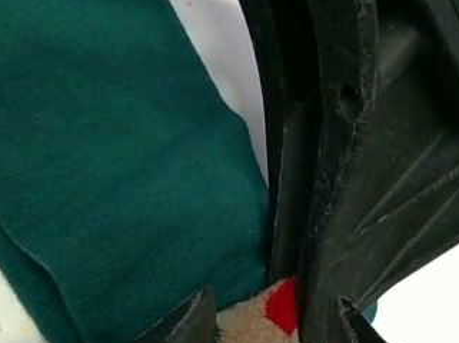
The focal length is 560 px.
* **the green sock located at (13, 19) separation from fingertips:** 4.1in
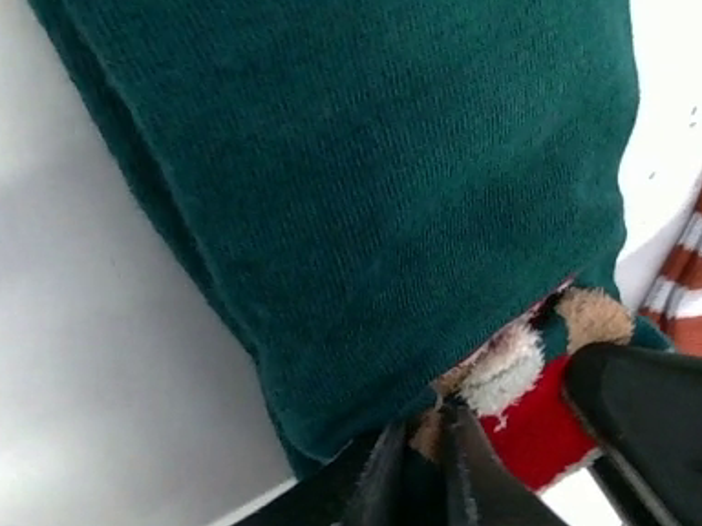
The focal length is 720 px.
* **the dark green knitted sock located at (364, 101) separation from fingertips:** 2.8in
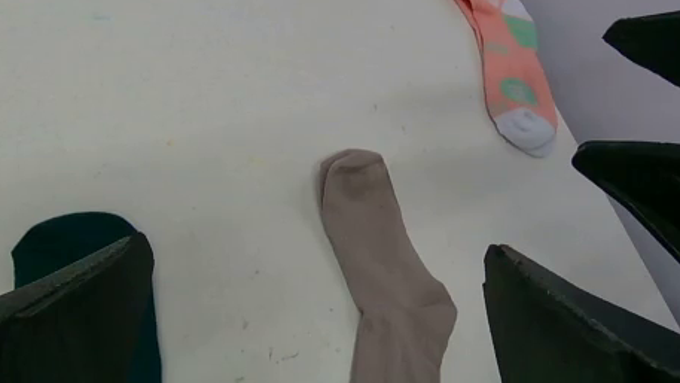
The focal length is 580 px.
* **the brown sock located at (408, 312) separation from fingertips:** 13.8in
